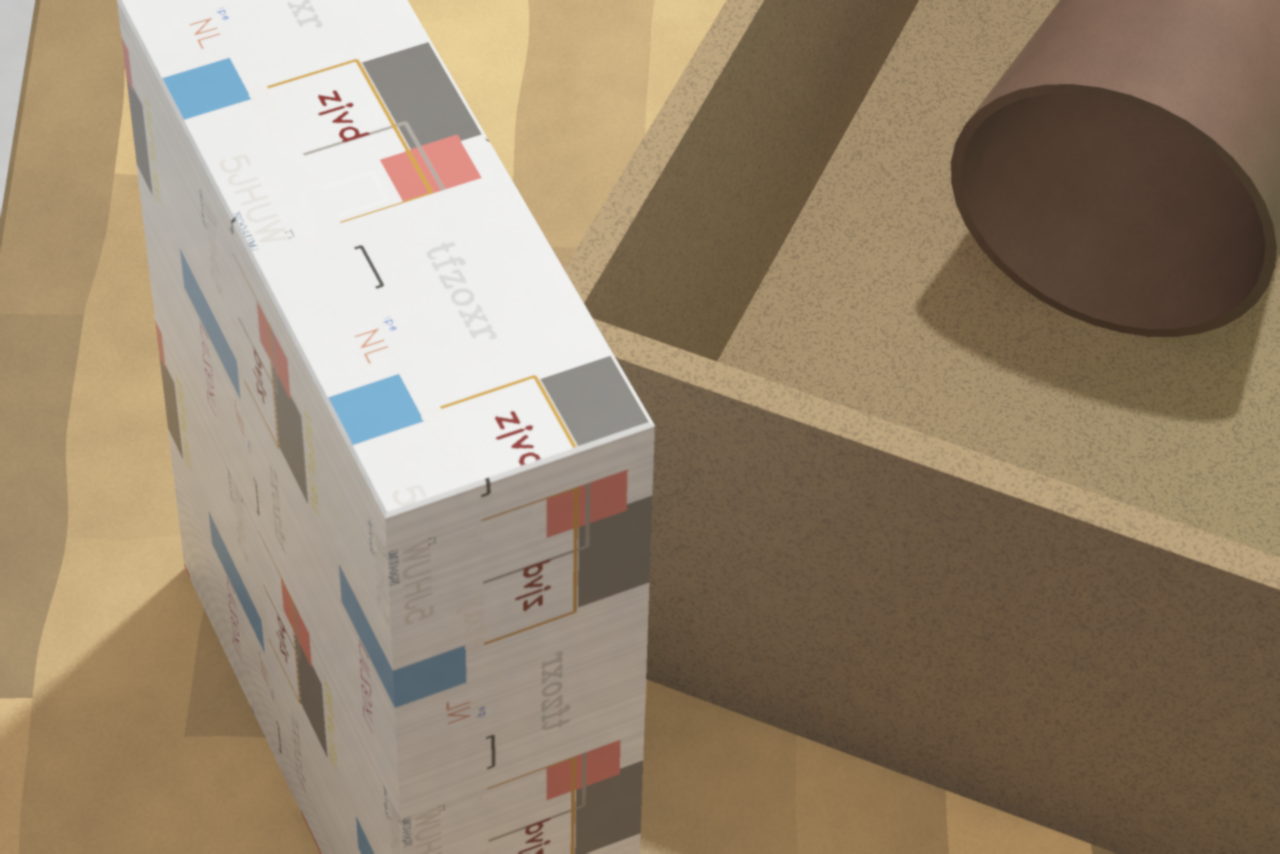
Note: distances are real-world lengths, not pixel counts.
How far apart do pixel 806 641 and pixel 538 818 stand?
0.345ft

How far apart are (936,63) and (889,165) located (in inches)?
1.65

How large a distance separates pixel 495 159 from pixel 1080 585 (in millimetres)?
170

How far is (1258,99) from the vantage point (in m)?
1.004

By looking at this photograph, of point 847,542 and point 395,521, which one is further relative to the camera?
point 847,542

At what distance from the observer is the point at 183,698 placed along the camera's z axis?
97.8 centimetres

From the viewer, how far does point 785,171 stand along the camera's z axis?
3.430 ft

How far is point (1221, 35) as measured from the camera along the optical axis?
1.009 meters

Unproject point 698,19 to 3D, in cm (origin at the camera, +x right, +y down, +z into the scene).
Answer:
(1.7, -11.6, 112.9)

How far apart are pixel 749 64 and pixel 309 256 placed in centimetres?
20.4

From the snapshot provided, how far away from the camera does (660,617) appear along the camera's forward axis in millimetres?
961

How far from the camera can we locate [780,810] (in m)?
0.961

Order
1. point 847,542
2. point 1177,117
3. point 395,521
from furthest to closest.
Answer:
point 1177,117 → point 847,542 → point 395,521

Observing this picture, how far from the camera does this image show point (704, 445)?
2.962ft

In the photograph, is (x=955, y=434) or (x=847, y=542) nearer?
(x=847, y=542)

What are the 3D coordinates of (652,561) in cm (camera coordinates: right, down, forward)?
(0.3, 3.2, 94.5)

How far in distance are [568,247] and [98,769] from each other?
0.674 feet

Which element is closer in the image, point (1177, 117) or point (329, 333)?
point (329, 333)

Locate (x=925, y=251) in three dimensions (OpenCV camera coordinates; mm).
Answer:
(77, -48, 1070)

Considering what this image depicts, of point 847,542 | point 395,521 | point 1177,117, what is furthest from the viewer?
point 1177,117

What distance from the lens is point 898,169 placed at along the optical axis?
42.87 inches

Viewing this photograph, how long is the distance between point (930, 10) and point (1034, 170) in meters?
0.085

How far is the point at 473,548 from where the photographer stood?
2.557ft
